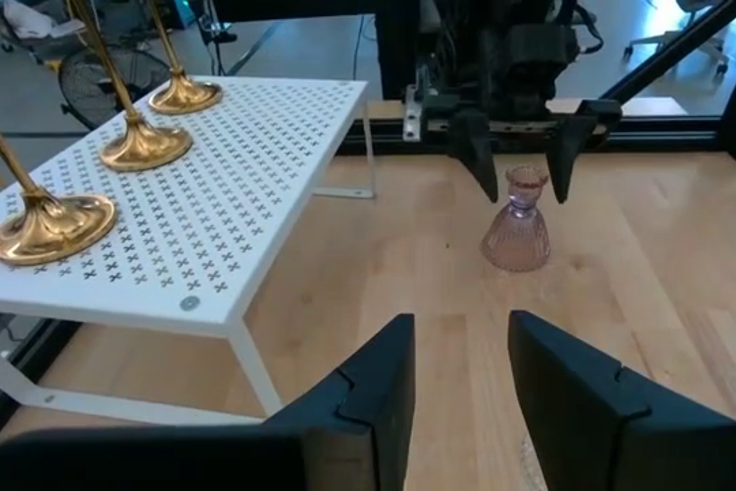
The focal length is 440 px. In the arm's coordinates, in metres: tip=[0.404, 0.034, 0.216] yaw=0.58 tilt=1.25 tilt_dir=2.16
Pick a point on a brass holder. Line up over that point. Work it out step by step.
Brass holder: at (63, 224)
Spot straight below the gripper: below the picture
Error right in the picture ~ -0.224 m
Error up in the picture ~ 0.141 m
Picture right, in the arm's axes = (cos(yaw), sin(yaw)) = (cos(0.58), sin(0.58)) = (0.836, 0.548)
Picture up, in the arm's axes = (-sin(yaw), cos(yaw)) = (-0.548, 0.836)
Move = error right * picture right + error up * picture up = -0.224 * (0.836, 0.548) + 0.141 * (-0.548, 0.836) = (-0.265, -0.005) m
New position = tip + move = (0.404, 0.034) + (-0.265, -0.005) = (0.139, 0.029) m
Length of the move = sqrt((-0.265)**2 + (-0.005)**2) = 0.265 m
Lined up already (within 0.02 m)? 0.265 >= 0.02, so no
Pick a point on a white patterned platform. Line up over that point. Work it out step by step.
White patterned platform: at (169, 277)
Spot straight below the gripper: below the picture
Error right in the picture ~ -0.148 m
Error up in the picture ~ 0.105 m
Picture right, in the arm's axes = (cos(yaw), sin(yaw)) = (cos(0.58), sin(0.58)) = (0.836, 0.548)
Picture up, in the arm's axes = (-sin(yaw), cos(yaw)) = (-0.548, 0.836)
Move = error right * picture right + error up * picture up = -0.148 * (0.836, 0.548) + 0.105 * (-0.548, 0.836) = (-0.181, 0.007) m
New position = tip + move = (0.404, 0.034) + (-0.181, 0.007) = (0.223, 0.041) m
Length of the move = sqrt((-0.181)**2 + 0.007**2) = 0.181 m
Lined up already (within 0.02 m)? 0.181 >= 0.02, so no
